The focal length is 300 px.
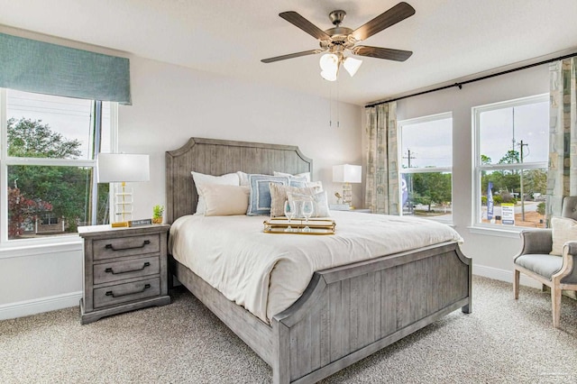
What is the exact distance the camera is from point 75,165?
2967mm

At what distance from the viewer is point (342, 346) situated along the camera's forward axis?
173 centimetres

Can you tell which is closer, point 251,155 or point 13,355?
point 13,355

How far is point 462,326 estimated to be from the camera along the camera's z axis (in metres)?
2.38

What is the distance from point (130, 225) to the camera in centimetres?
275

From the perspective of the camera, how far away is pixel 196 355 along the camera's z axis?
1994 mm

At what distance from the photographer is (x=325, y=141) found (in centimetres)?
479

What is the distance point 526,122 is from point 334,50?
2662 mm

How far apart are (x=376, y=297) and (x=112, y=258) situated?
215 centimetres

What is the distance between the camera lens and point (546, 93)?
3.25 metres

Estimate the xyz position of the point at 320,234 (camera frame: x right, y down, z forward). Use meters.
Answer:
(0.20, 0.27, 1.92)

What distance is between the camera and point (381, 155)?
15.6 feet

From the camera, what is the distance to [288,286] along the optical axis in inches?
61.6

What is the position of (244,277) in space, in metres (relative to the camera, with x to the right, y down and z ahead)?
(-0.25, 0.49, 1.74)

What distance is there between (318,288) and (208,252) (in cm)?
97

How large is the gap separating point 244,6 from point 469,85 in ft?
10.0

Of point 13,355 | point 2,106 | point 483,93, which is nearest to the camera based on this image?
point 13,355

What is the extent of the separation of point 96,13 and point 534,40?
383 cm

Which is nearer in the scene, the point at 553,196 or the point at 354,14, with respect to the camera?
the point at 354,14

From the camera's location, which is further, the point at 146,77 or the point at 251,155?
the point at 251,155

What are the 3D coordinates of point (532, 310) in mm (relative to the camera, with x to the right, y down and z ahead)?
(2141, 1041, 2662)

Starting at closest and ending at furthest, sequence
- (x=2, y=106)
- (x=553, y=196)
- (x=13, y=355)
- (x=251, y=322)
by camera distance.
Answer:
(x=251, y=322), (x=13, y=355), (x=2, y=106), (x=553, y=196)

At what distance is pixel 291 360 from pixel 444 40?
9.73 ft
